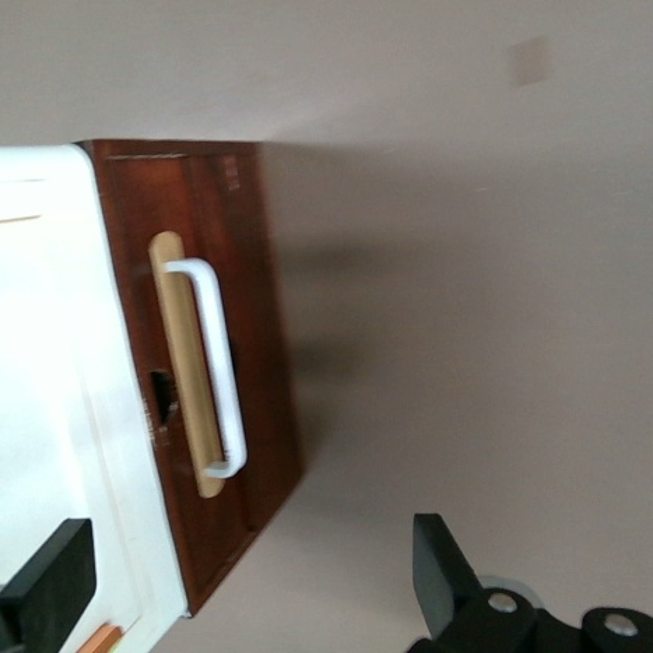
Question: In this image, how far are the gripper's fingertips from the white bar handle seen at <220, 361>, in centimetres?
Answer: 23.5cm

